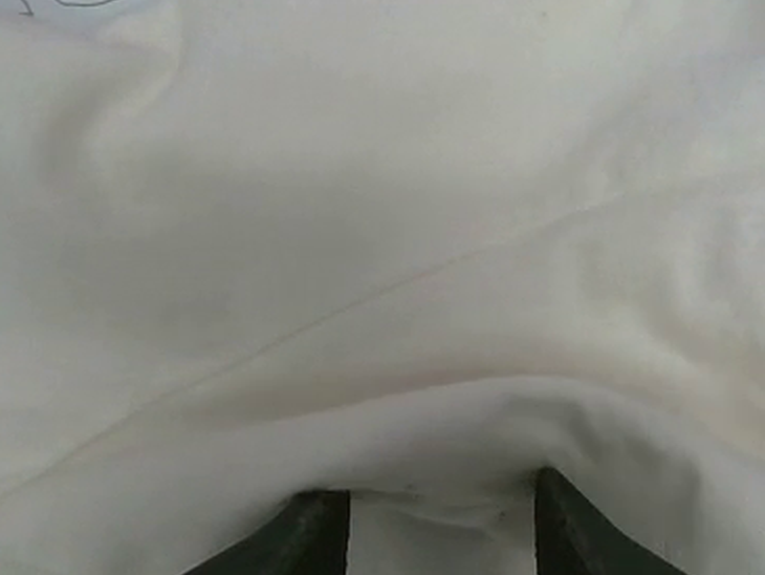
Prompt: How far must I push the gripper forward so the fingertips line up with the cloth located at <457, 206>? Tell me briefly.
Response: About 4.5 cm, forward only.

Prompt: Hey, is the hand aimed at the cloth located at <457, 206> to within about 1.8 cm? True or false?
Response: False.

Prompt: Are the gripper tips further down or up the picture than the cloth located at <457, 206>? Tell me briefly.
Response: In the picture, the gripper tips appear further down.

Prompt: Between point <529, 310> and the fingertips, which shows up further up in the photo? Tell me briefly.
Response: In the photo, point <529, 310> appears further up.

